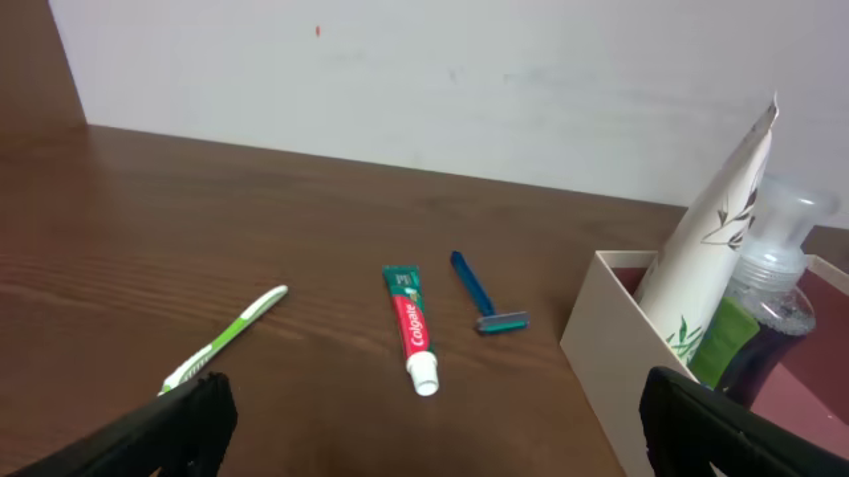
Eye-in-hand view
From the viewpoint of someone standing in front of the camera but facing toward the lens, on which side, right or left, does the toothpaste at pixel (x=402, y=276) sit relative to the toothbrush at pixel (x=269, y=298)?

left

If the camera were centred on the toothbrush at pixel (x=269, y=298) and should pan to centre the toothpaste at pixel (x=402, y=276), which pan direction would be an error, left or right?

left

